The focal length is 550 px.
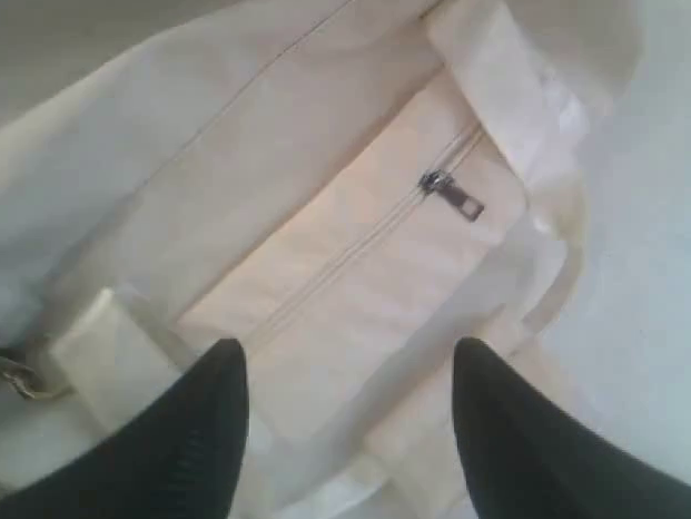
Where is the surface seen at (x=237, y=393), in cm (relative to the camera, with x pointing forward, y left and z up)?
(11.0, 2.1, -2.7)

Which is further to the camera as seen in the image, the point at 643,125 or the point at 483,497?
the point at 643,125

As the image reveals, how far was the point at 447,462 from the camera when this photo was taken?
1.017 ft

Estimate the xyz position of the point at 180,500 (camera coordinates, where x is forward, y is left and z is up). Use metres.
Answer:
(0.079, 0.023, -0.034)

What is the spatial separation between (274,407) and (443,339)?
0.334 ft

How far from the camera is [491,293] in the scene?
321 millimetres

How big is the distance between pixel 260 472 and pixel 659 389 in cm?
23.7

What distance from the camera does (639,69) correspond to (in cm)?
38.3

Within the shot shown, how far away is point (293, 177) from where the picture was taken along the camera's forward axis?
11.78 inches

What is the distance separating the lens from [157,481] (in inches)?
2.77

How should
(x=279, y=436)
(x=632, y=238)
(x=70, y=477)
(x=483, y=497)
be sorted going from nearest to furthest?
(x=70, y=477)
(x=483, y=497)
(x=279, y=436)
(x=632, y=238)

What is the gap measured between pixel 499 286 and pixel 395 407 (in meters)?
0.092

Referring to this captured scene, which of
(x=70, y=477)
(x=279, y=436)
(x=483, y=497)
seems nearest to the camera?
(x=70, y=477)

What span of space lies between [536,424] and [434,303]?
224 millimetres

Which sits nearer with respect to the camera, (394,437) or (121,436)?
(121,436)

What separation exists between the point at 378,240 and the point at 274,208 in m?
0.060

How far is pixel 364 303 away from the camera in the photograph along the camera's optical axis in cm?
29.6

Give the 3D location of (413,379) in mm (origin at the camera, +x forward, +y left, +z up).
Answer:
(313, -38, -67)

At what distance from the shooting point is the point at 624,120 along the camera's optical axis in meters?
0.373

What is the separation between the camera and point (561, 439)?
0.080 m

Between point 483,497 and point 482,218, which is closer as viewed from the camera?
point 483,497

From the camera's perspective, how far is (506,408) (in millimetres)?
89

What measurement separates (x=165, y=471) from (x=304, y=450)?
233 millimetres
